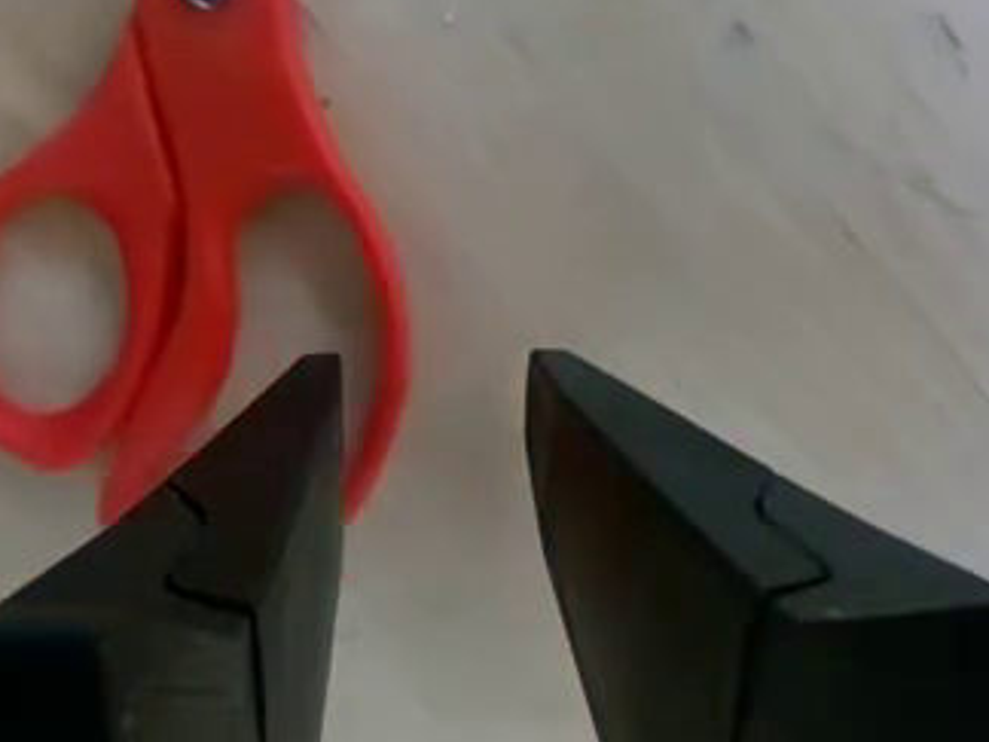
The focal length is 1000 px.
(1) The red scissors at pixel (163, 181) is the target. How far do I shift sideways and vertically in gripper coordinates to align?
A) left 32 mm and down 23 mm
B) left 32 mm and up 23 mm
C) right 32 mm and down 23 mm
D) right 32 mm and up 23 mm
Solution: B
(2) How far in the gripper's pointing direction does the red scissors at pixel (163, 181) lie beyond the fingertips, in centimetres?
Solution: 1.1 cm
